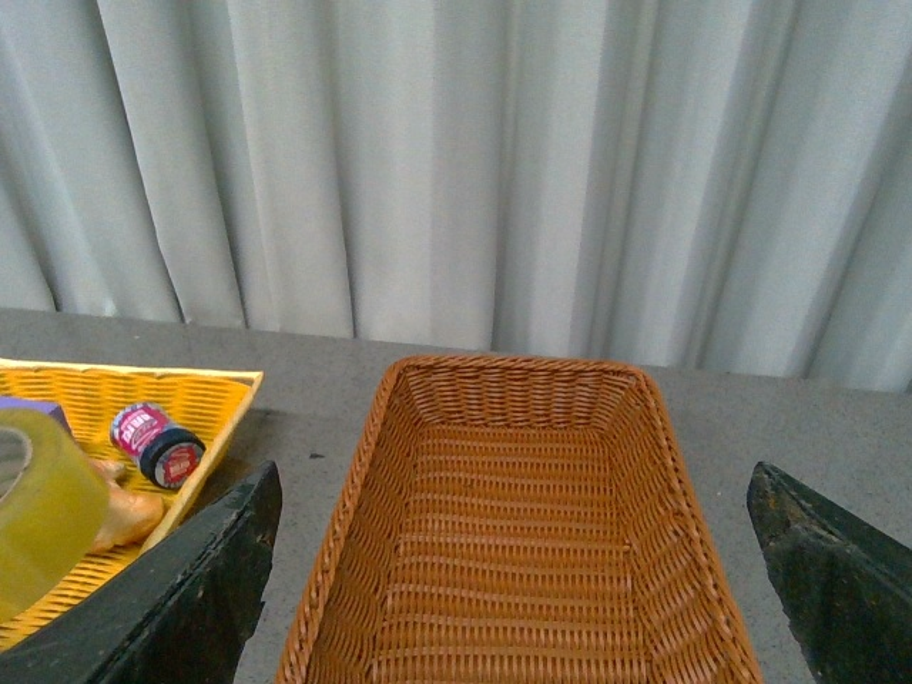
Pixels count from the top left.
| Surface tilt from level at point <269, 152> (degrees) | 84° |
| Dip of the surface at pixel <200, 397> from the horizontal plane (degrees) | 65° |
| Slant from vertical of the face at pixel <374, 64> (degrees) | 2° |
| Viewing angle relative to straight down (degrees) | 60° |
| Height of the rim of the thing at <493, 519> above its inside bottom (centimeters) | 5.7 centimeters |
